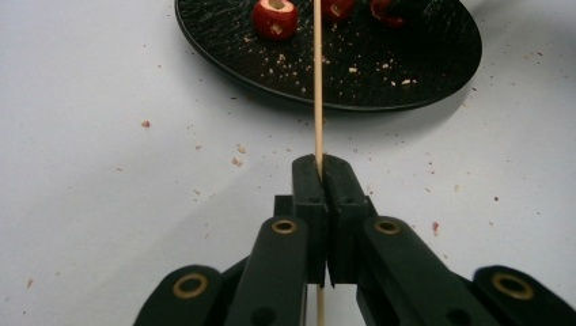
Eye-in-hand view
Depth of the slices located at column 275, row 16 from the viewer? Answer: 18.2 centimetres
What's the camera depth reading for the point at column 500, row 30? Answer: 25.3 centimetres
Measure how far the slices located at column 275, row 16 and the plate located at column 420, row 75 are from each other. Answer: 9.7 centimetres
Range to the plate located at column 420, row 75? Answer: 18.1 centimetres
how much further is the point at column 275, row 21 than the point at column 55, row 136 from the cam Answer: 3.6 centimetres
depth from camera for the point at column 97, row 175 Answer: 13.8 centimetres
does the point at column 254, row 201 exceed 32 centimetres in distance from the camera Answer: Nope
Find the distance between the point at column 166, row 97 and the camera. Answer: 17.0 centimetres
